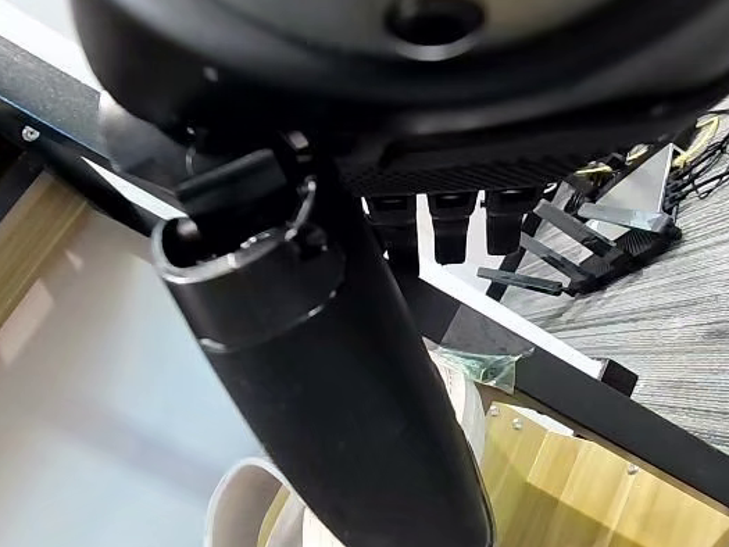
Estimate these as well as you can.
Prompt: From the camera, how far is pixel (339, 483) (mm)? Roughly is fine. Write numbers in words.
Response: seventy-one millimetres

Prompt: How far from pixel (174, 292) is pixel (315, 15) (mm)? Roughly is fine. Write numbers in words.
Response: thirty-eight millimetres

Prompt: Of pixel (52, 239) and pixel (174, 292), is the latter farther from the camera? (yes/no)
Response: no

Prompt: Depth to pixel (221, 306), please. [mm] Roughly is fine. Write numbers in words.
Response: fifty-seven millimetres

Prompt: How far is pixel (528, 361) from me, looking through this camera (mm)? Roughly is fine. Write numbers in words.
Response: one hundred ninety-four millimetres

